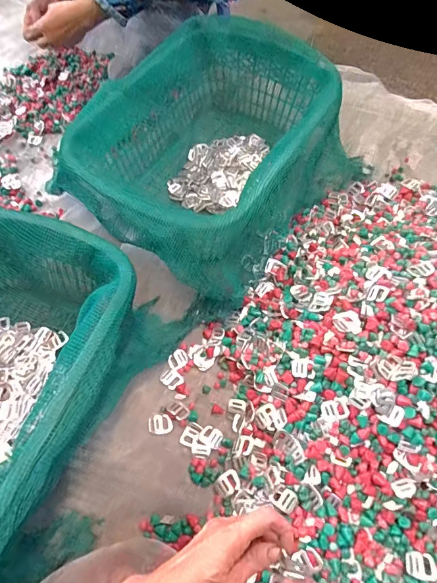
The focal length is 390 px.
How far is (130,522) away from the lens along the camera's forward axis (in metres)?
0.512

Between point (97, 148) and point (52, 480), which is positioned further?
point (97, 148)

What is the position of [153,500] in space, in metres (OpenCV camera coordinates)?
(-0.086, 0.276, 0.522)

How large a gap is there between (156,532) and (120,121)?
27.17 inches

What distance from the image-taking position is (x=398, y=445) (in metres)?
0.504

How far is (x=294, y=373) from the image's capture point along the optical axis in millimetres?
541

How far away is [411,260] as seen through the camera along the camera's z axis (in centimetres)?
59.4

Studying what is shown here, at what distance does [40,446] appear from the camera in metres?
0.414

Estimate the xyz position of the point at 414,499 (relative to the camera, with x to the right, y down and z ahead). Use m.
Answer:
(0.246, 0.261, 0.496)

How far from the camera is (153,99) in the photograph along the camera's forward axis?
80.6cm

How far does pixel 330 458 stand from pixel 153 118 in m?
0.720

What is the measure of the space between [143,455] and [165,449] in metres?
0.031

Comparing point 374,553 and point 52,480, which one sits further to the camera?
point 374,553

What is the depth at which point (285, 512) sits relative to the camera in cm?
50.1

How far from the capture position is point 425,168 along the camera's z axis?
830mm

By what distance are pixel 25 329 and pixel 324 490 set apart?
522 mm

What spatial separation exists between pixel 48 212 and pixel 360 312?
64.7 cm

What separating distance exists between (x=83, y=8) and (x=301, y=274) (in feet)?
2.473

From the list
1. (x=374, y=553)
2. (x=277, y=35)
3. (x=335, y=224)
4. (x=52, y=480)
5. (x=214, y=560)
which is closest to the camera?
(x=214, y=560)

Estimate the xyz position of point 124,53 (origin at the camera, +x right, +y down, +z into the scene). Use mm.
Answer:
(-248, -630, 1046)

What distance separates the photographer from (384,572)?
0.477m

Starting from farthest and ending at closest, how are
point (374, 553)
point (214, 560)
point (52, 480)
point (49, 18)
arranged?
point (49, 18), point (374, 553), point (52, 480), point (214, 560)

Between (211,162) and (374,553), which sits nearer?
(374,553)
